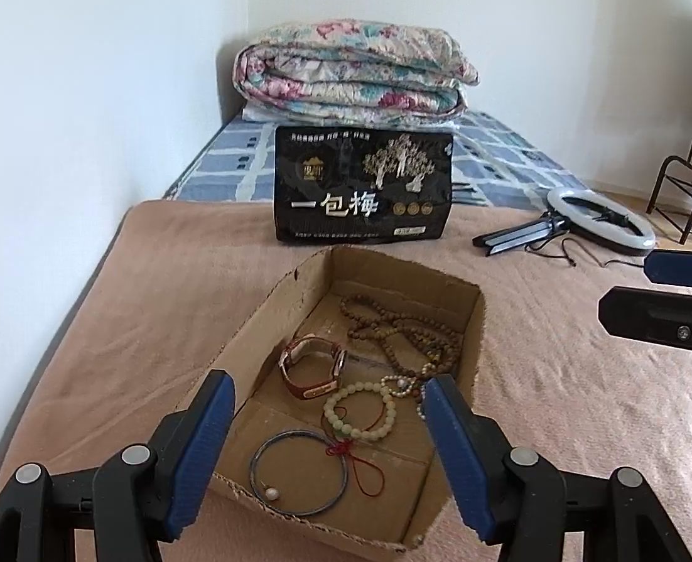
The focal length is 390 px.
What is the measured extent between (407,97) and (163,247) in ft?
2.948

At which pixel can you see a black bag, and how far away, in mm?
(362, 194), 480 mm

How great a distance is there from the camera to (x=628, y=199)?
1.722 meters

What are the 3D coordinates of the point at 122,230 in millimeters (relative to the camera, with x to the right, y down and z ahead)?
(-313, -72, 477)

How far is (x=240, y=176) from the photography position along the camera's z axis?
70.9 centimetres

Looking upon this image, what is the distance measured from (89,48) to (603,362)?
0.713m

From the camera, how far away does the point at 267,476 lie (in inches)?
9.61

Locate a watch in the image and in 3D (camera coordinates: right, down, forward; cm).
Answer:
(313, 371), at (-2.8, 7.8, 32.9)

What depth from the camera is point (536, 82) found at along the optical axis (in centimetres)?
144.9

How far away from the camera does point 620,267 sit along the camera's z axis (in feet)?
1.711

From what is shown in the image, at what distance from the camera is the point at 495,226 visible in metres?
0.573

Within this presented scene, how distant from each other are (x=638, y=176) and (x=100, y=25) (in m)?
2.465

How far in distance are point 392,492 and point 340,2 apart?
1.587 metres

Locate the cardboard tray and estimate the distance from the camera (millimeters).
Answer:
(262,317), 308 millimeters

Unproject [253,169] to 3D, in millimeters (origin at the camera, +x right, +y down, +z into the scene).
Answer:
(-185, -224, 742)

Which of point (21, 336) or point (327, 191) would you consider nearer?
point (21, 336)

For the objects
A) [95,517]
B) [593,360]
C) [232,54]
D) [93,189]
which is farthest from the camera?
[232,54]

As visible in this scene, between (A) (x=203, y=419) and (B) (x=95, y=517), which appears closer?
(B) (x=95, y=517)

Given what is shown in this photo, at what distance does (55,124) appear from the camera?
0.307 m

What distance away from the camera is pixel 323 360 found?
34.0 cm
